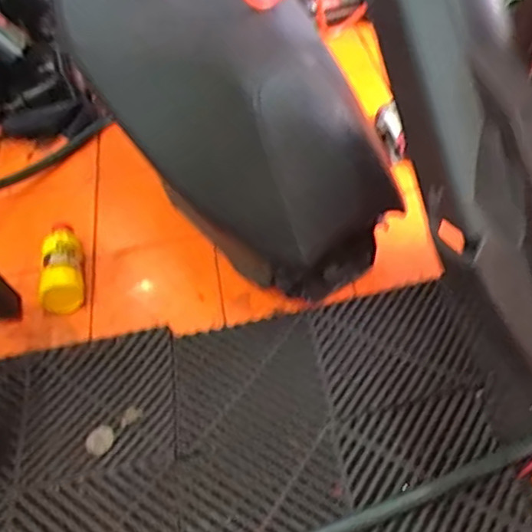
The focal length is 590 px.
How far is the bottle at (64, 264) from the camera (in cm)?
93.1
